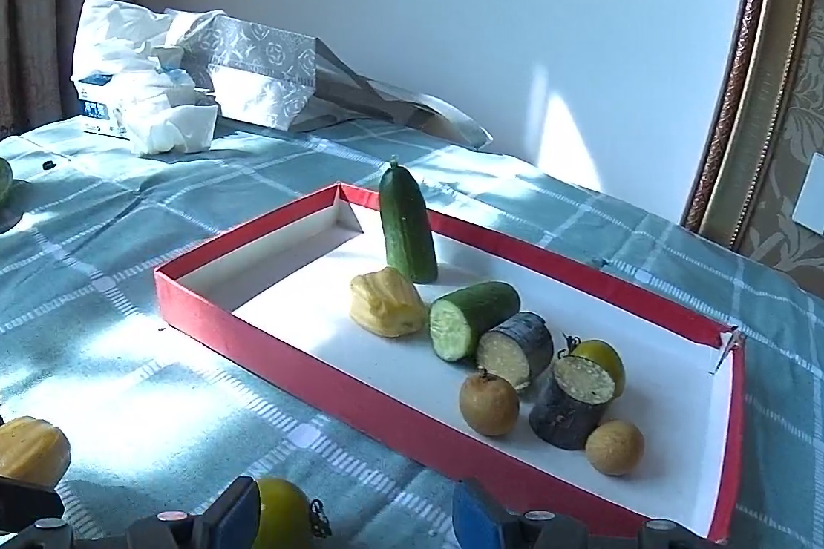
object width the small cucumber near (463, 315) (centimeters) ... 2.8
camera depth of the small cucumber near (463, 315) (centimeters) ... 28.6
